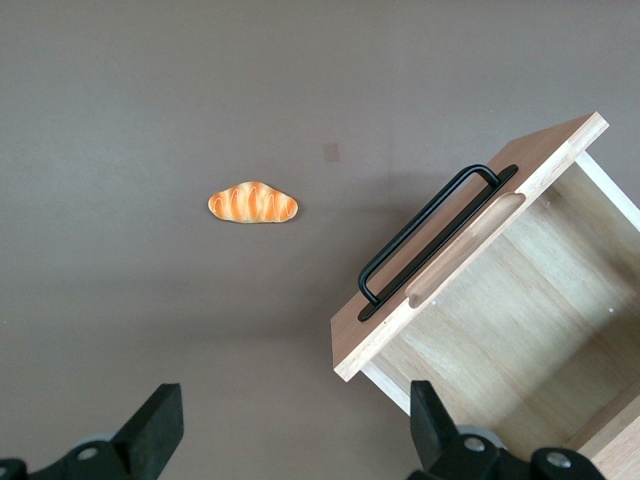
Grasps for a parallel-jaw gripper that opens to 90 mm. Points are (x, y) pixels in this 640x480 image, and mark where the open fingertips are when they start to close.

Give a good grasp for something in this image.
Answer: [[254, 174], [255, 227]]

